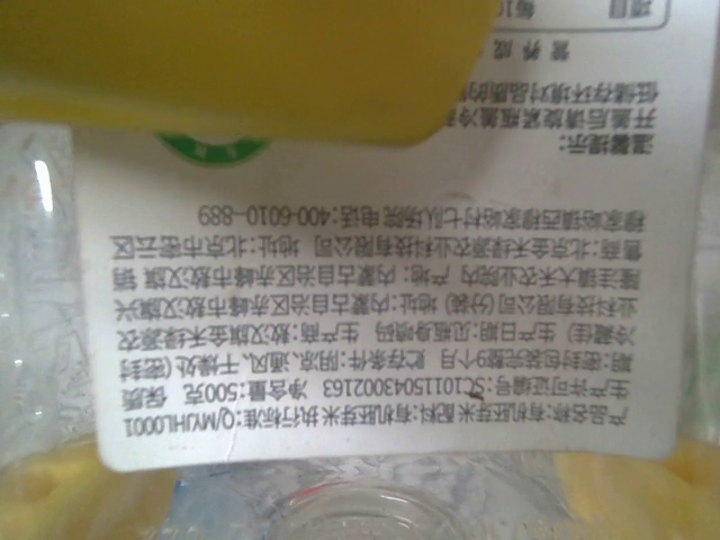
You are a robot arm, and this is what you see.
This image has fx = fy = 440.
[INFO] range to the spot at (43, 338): 29.4 cm
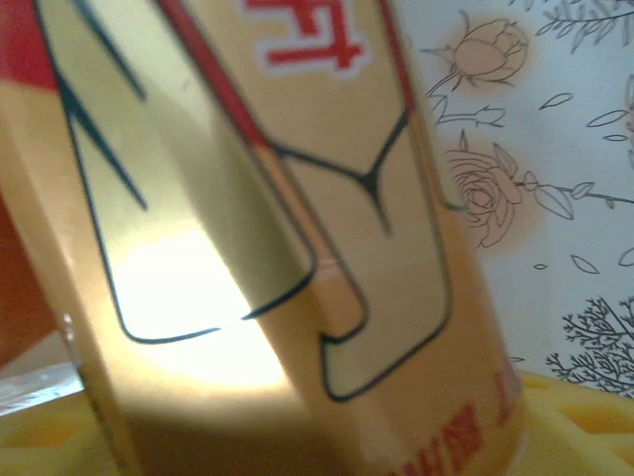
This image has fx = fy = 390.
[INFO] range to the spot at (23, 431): 6.3 cm
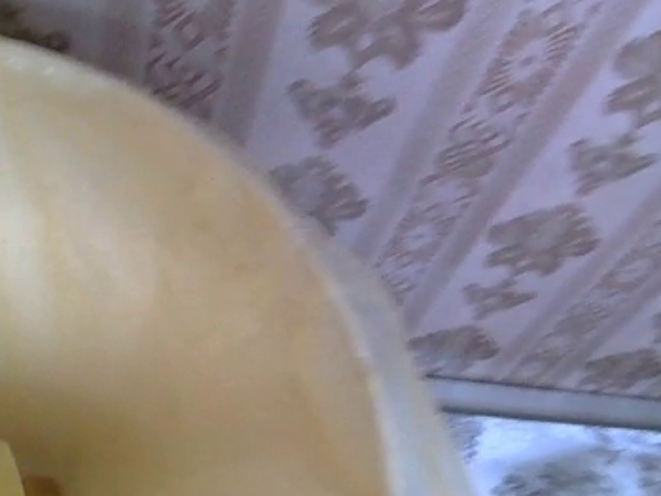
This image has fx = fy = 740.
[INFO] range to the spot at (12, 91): 22.0 cm
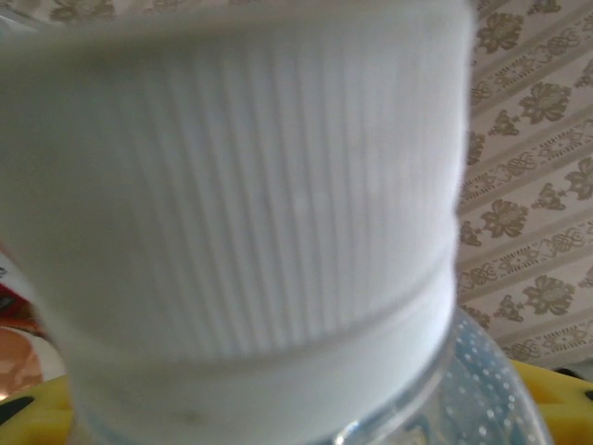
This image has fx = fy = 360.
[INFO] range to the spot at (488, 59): 60.2 cm
